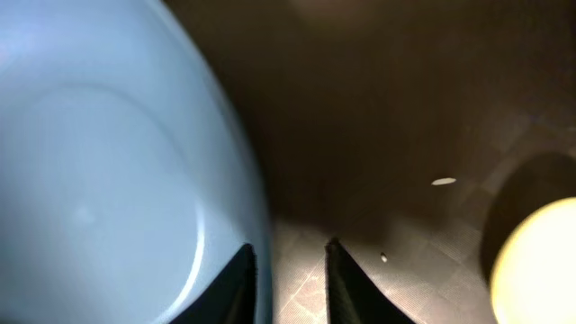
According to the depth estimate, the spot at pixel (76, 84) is 120 millimeters from the camera.
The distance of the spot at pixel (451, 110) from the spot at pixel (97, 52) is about 133 millimeters.
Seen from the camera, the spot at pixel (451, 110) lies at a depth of 94 millimeters.
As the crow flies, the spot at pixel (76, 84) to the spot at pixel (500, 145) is 160 millimeters.
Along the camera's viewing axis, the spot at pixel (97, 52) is 115 millimeters out.
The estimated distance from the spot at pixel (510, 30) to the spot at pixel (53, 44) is 167 millimeters.
